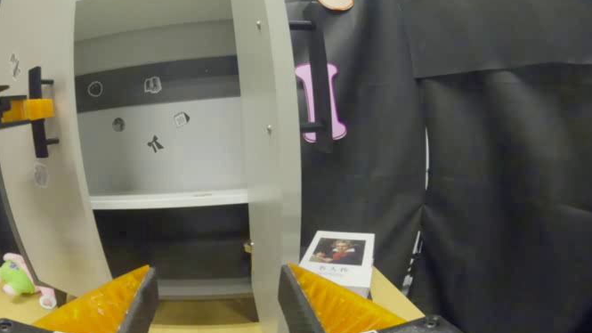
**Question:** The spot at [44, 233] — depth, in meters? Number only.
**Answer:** 0.348

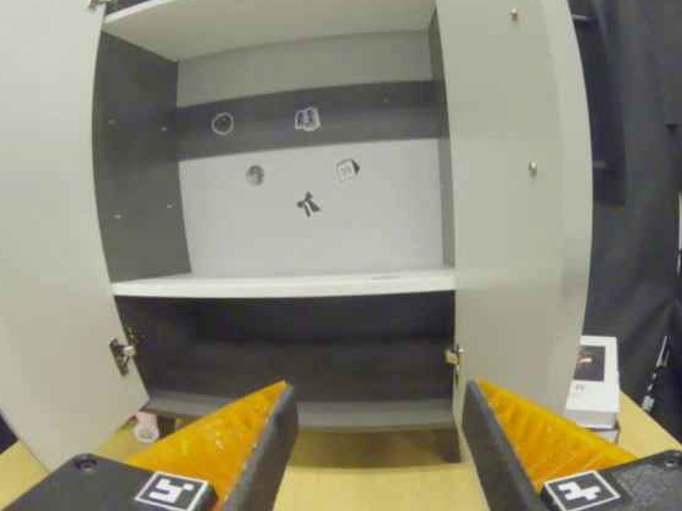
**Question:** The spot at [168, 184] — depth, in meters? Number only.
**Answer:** 0.639

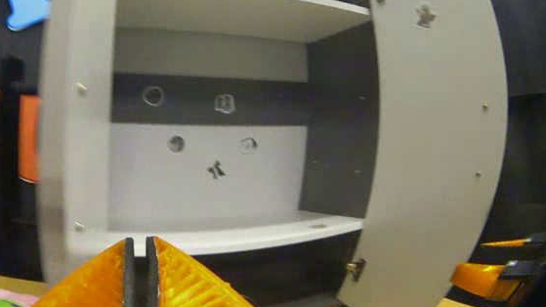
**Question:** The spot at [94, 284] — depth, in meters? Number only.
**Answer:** 0.096

